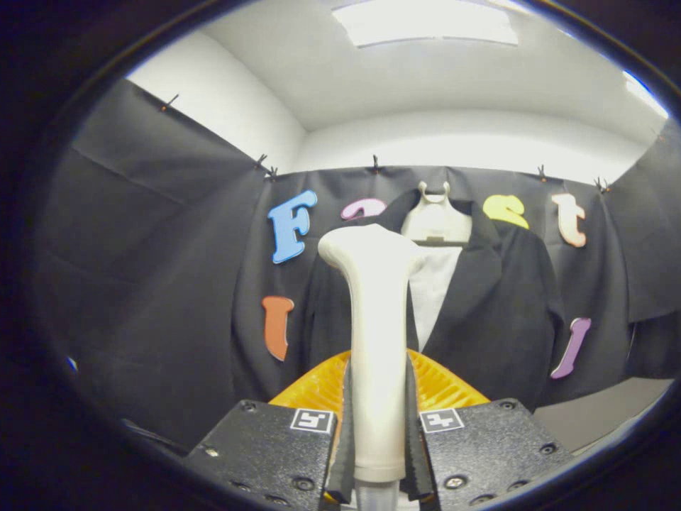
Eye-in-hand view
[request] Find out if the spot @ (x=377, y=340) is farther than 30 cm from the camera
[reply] No.
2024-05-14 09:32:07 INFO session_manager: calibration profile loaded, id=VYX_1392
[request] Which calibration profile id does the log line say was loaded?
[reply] The log line says the loaded calibration profile id was VYX_1392.
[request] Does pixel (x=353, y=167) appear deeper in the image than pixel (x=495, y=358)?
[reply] Yes.
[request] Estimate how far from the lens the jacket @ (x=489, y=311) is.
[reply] Approx. 24.9 cm.
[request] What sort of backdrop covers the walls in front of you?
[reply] Dark fabric hangs over the lower part of the walls, with white wall showing above it.
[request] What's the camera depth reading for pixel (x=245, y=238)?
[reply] Approx. 99.9 cm.
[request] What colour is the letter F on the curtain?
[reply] The letter F is blue.
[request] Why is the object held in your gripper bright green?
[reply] The object in my gripper isn't green; it is white.
